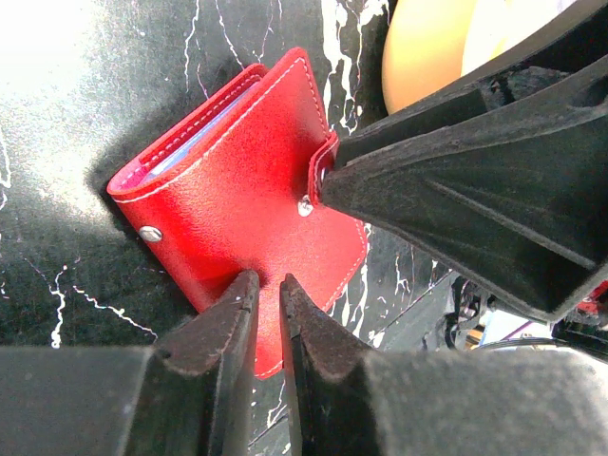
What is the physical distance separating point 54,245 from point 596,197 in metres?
0.14

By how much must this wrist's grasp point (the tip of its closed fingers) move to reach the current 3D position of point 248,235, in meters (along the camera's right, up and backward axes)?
(-0.005, 0.017, 0.011)

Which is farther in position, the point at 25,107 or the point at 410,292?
the point at 410,292

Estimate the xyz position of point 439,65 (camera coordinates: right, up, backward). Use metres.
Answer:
(0.057, 0.069, -0.178)

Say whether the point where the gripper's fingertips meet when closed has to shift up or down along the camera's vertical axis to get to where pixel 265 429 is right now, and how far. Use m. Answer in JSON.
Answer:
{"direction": "down", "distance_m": 0.080}

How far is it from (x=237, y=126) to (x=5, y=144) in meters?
0.06

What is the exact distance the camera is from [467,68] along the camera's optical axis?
173 millimetres

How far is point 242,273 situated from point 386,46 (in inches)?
5.04

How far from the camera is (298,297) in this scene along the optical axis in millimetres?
114

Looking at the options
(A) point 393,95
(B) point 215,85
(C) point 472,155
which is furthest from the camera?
(A) point 393,95

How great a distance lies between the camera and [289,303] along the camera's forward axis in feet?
0.36

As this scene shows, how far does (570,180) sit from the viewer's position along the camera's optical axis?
0.358 ft

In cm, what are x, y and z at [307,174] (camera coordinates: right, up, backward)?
(0.1, 2.0, -15.2)

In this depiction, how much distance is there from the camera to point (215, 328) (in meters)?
0.09

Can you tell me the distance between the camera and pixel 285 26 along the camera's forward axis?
0.497 feet

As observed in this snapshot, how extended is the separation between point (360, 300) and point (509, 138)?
0.16m

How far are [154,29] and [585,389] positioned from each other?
124 millimetres

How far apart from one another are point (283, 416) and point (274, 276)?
96 mm

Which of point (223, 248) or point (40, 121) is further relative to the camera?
point (223, 248)

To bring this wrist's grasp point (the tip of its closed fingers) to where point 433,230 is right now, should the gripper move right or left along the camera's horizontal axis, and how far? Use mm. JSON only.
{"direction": "right", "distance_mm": 55}

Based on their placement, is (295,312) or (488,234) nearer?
(295,312)

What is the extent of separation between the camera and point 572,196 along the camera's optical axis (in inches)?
4.41

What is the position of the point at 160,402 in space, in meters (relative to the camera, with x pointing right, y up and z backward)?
(-0.014, -0.017, -0.039)

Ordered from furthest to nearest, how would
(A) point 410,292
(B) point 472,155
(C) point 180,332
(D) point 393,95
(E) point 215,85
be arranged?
(A) point 410,292 → (D) point 393,95 → (E) point 215,85 → (B) point 472,155 → (C) point 180,332

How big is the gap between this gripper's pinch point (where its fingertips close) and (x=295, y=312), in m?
0.05

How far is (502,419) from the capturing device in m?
0.03

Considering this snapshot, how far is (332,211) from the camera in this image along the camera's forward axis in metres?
0.17
